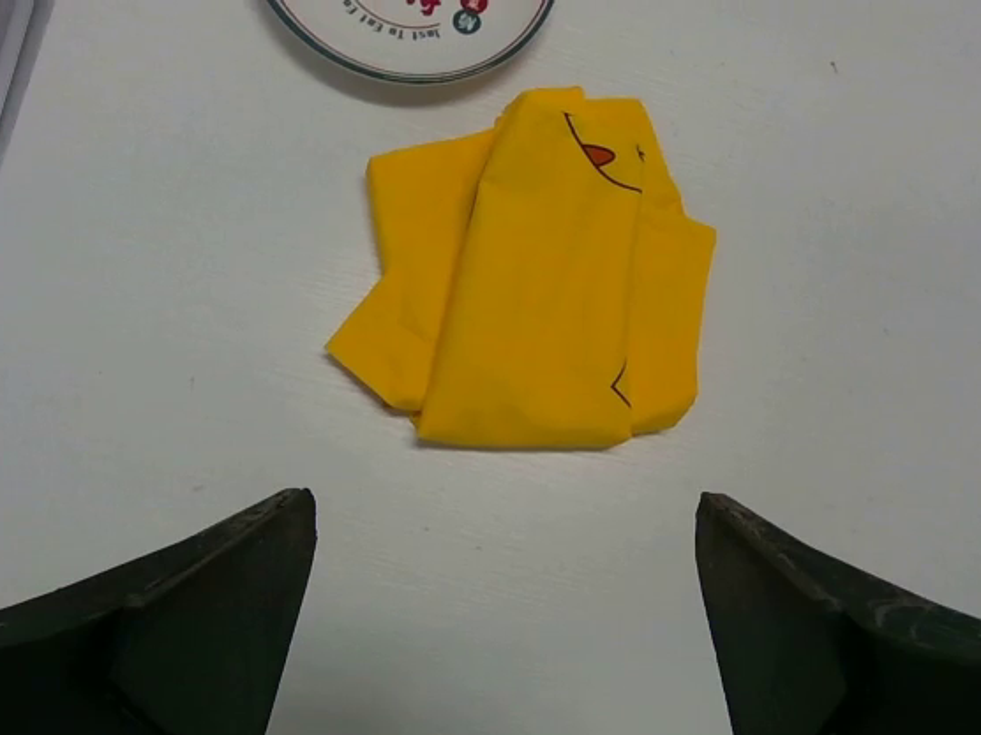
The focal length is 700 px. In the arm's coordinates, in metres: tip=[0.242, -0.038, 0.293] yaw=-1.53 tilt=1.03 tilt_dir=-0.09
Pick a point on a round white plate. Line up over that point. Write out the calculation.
Round white plate: pixel (420, 43)
Where the gripper would land: (424, 515)
Offset right in the image ≈ -0.011 m
Offset up in the image ≈ 0.303 m
Image right, in the arm's axes = (cos(yaw), sin(yaw)) = (cos(-1.53), sin(-1.53)) = (0.041, -0.999)
Image up, in the arm's axes = (-sin(yaw), cos(yaw)) = (0.999, 0.041)
Move = offset right * image right + offset up * image up = -0.011 * (0.041, -0.999) + 0.303 * (0.999, 0.041) = (0.302, 0.023) m
New position = tip + move = (0.242, -0.038) + (0.302, 0.023) = (0.544, -0.015) m
Distance to move = sqrt(0.302^2 + 0.023^2) = 0.303 m
Lined up already (within 0.02 m)? 0.303 >= 0.02, so no
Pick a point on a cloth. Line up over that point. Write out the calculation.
Cloth: pixel (530, 318)
Where the gripper would land: (424, 515)
Offset right in the image ≈ 0.056 m
Offset up in the image ≈ 0.114 m
Image right, in the arm's axes = (cos(yaw), sin(yaw)) = (cos(-1.53), sin(-1.53)) = (0.041, -0.999)
Image up, in the arm's axes = (-sin(yaw), cos(yaw)) = (0.999, 0.041)
Move = offset right * image right + offset up * image up = 0.056 * (0.041, -0.999) + 0.114 * (0.999, 0.041) = (0.116, -0.051) m
New position = tip + move = (0.242, -0.038) + (0.116, -0.051) = (0.358, -0.089) m
Distance to move = sqrt(0.116^2 + (-0.051)^2) = 0.127 m
Lined up already (within 0.02 m)? 0.127 >= 0.02, so no
